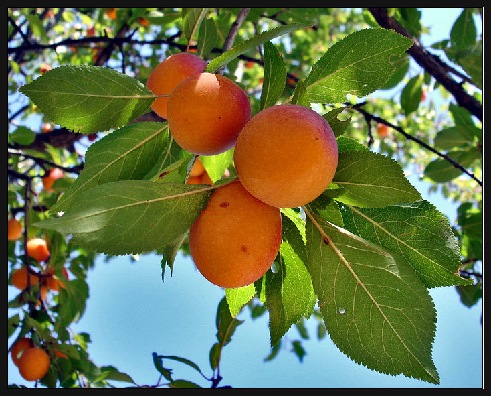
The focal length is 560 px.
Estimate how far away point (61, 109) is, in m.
0.256
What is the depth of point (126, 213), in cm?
20.9
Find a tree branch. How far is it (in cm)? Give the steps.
Position in the image: (415, 139)
Edge pixels: (352, 104), (481, 181)
Span in pixels = sqrt((481 - 352)^2 + (181 - 104)^2) = 150 px
Actual span ≈ 12.4 cm
Distance = focal length * actual span / span in pixels = 560 * 12.4 / 150 = 46.3 cm
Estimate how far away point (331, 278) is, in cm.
23.0
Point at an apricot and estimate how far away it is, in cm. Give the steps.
Position in the image: (235, 237)
Edge pixels: (221, 287), (247, 191)
Span in pixels = sqrt((247 - 221)^2 + (287 - 191)^2) = 99 px
Actual span ≈ 3.8 cm
Distance = focal length * actual span / span in pixels = 560 * 3.8 / 99 = 21.5 cm
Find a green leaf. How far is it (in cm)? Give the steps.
Position in the image: (132, 215)
Edge pixels: (37, 226), (207, 203)
Span in pixels = sqrt((207 - 37)^2 + (226 - 203)^2) = 172 px
Actual span ≈ 6.5 cm
Distance = focal length * actual span / span in pixels = 560 * 6.5 / 172 = 21.2 cm
